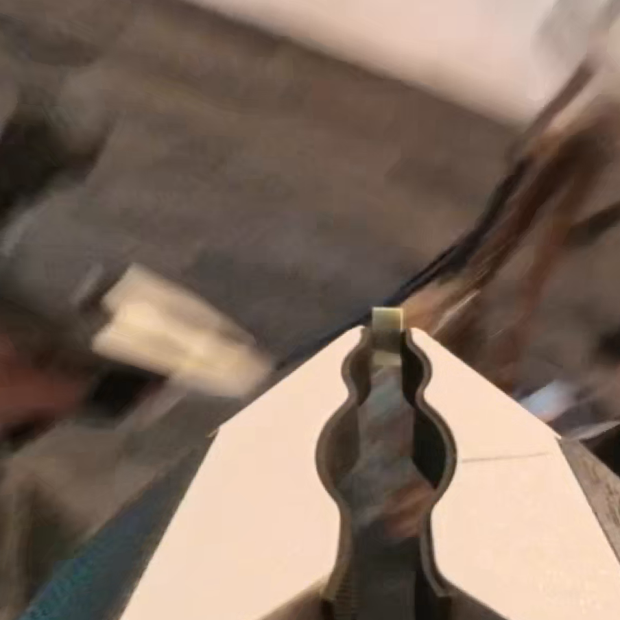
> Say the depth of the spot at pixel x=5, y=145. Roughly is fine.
26 centimeters
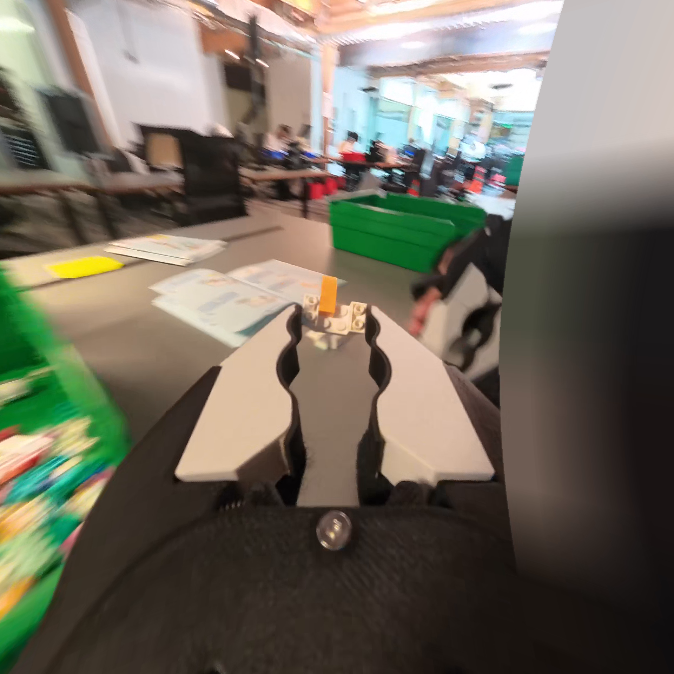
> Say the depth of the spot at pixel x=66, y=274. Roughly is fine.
48 centimeters
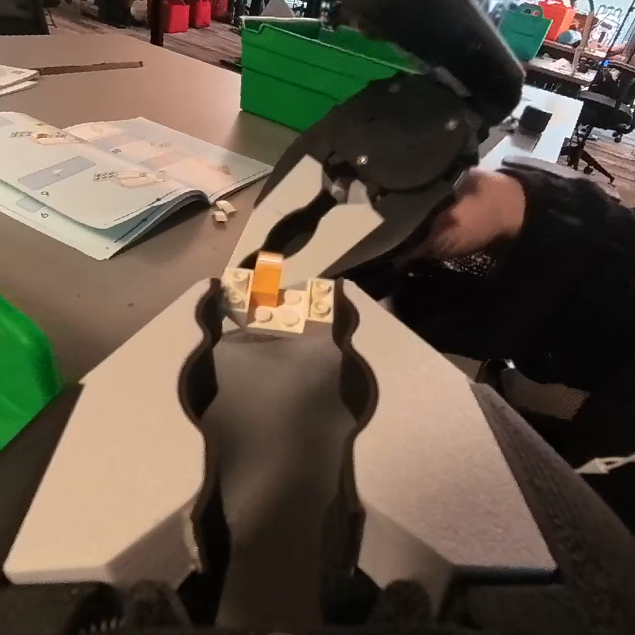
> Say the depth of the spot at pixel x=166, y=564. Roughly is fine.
6 centimeters
